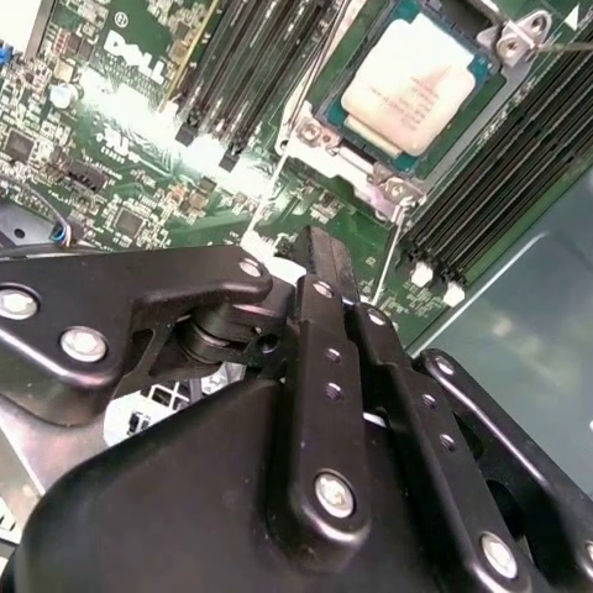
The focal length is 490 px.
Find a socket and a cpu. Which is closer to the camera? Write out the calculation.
Socket: pixel (376, 184), depth ≈ 22.0 cm
Cpu: pixel (416, 90), depth ≈ 19.6 cm
Depths: 19.6 < 22.0
Closer: cpu
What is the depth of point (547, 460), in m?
0.103
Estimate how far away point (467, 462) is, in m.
0.082
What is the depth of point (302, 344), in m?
0.093
